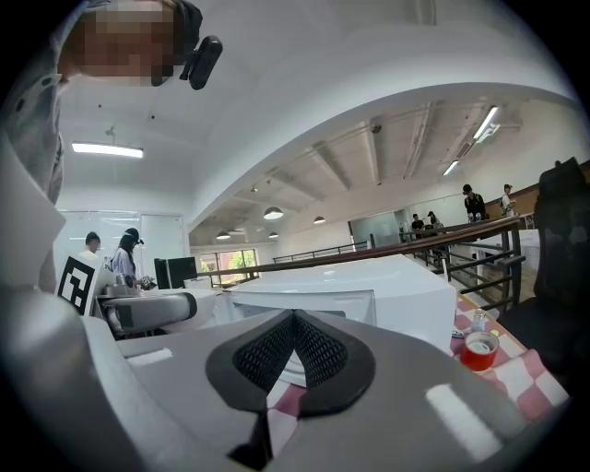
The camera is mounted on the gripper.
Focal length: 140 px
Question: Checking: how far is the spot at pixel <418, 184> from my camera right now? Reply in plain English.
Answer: Somewhere near 3.79 metres.

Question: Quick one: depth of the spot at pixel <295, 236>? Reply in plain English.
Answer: Somewhere near 5.55 metres.

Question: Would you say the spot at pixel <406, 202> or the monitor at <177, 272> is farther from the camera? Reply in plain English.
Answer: It's the spot at pixel <406, 202>.

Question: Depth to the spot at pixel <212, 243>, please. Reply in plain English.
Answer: 4.65 metres.

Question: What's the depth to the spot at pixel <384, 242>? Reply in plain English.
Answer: Its depth is about 4.59 metres.

